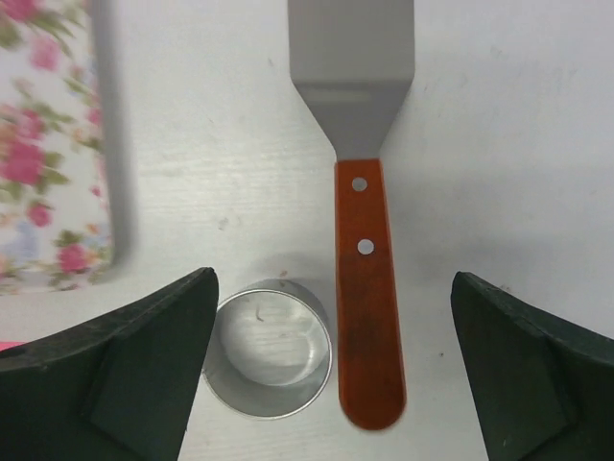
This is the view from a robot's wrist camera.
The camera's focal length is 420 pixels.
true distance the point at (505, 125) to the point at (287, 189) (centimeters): 13.1
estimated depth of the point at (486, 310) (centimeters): 11.0
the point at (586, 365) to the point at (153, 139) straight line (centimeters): 23.9
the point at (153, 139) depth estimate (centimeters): 24.8
